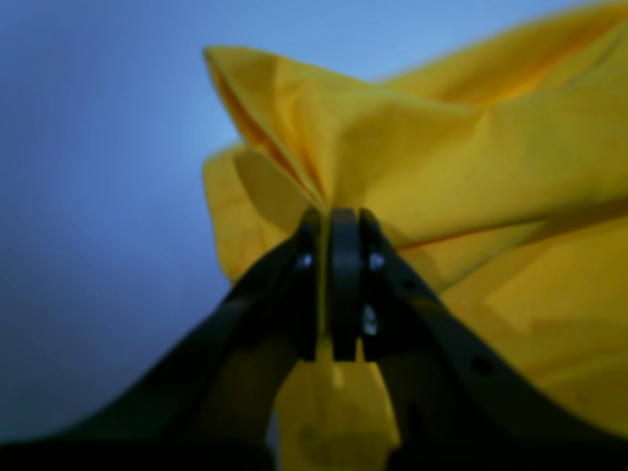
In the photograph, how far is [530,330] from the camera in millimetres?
150

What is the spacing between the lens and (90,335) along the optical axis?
0.219m

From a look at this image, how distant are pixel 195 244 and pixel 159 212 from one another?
0.029 metres

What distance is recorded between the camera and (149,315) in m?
0.213

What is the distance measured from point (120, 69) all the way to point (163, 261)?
11.6 cm

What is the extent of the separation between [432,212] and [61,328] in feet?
0.744

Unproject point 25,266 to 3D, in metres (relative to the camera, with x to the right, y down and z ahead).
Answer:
(-0.178, 0.019, 0.228)

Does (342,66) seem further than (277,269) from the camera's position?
Yes

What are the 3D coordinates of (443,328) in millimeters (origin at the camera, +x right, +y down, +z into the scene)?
(25, 18, 68)

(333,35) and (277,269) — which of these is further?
(333,35)

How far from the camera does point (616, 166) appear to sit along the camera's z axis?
0.141 meters

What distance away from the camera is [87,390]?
219 millimetres

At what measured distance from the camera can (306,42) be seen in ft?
0.641

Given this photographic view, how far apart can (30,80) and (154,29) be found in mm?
89

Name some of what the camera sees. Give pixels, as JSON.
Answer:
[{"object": "shirt", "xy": [397, 174]}]

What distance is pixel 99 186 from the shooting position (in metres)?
0.219

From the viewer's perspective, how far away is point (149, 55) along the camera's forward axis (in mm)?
211
